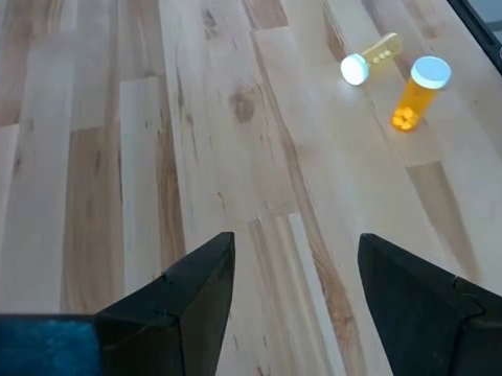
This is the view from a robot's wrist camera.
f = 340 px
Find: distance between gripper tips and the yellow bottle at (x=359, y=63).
242 mm.
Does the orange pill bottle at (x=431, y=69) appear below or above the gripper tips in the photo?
Above.
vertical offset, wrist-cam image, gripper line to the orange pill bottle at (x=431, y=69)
Up by 55 mm.
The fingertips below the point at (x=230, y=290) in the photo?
No.
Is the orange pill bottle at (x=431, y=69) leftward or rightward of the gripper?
Right.
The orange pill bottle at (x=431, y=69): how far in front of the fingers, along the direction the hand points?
165 mm.
